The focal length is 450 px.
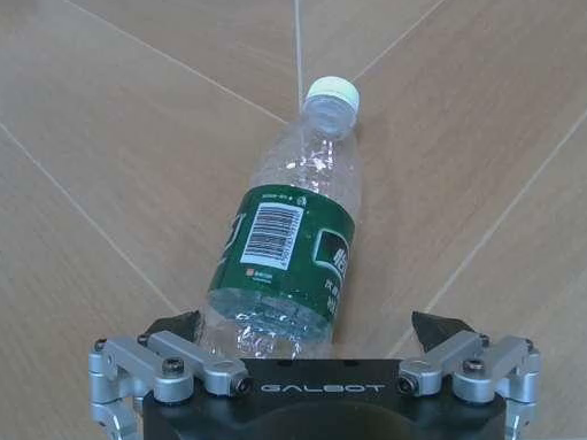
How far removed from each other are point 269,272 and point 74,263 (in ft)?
0.541

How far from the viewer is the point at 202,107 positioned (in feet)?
1.137

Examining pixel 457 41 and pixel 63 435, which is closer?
pixel 63 435

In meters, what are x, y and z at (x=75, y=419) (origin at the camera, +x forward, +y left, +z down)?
(0.232, 0.114, 0.105)

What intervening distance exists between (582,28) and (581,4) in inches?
1.09

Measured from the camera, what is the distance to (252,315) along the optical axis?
7.52 inches

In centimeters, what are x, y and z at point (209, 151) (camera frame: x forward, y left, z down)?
(31.9, 6.0, -4.9)

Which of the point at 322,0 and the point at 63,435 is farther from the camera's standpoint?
the point at 322,0

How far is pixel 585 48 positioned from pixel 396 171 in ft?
0.521

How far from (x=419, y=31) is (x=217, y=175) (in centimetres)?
19.2

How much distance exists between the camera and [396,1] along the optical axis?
1.221ft

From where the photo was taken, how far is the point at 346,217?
217mm

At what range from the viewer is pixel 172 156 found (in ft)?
1.059

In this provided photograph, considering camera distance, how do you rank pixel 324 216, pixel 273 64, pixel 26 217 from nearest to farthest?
pixel 324 216 → pixel 26 217 → pixel 273 64

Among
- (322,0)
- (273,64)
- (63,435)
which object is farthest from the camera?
(322,0)

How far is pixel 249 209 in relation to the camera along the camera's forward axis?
0.213 metres

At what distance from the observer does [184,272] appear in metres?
0.268

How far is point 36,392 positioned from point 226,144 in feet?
0.630

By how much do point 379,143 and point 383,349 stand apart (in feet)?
0.443

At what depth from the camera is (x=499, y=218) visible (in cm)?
24.8

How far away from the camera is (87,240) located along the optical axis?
29.6 centimetres

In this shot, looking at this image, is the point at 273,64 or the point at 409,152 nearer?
the point at 409,152

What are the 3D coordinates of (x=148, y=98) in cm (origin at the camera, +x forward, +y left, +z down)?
(36.6, 11.9, -10.0)
